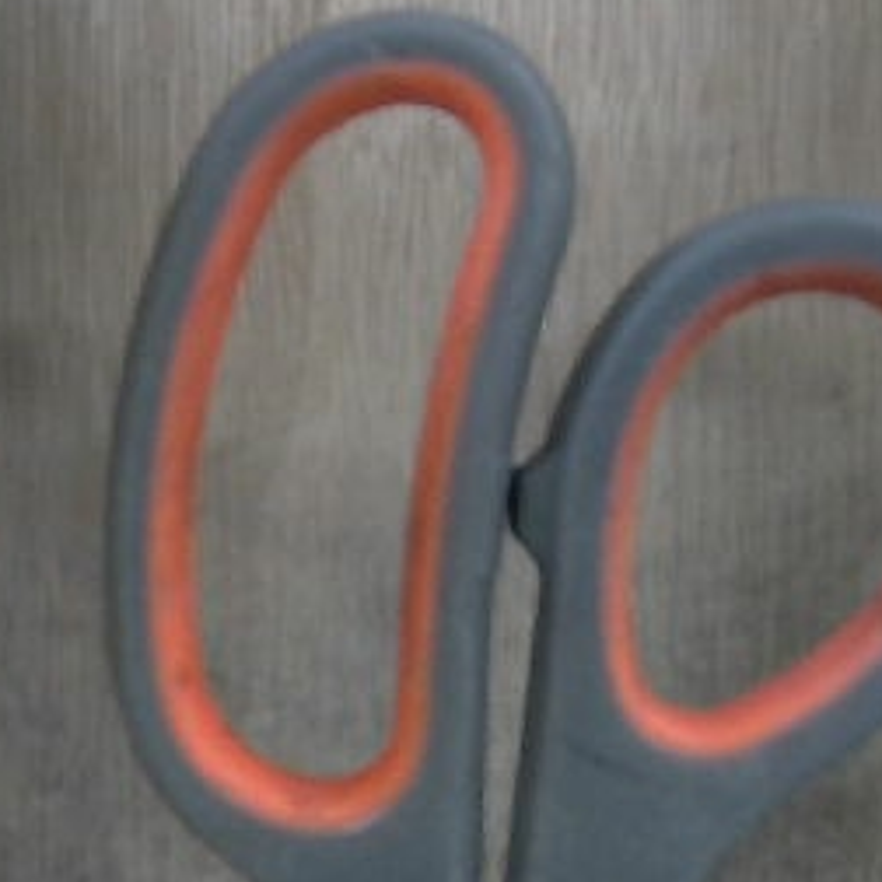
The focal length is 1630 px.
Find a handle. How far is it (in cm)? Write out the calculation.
Pixel: (369, 852)
Endpoints: (111, 584), (483, 627)
Apparent size = sqrt((483 - 111)**2 + (627 - 584)**2) = 374 px
Physical size ~ 3.3 cm
Depth = focal length * physical size / apparent size = 1630 * 3.3 / 374 = 14.4 cm
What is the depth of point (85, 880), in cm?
21.3
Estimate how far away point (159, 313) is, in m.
0.15
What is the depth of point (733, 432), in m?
0.20
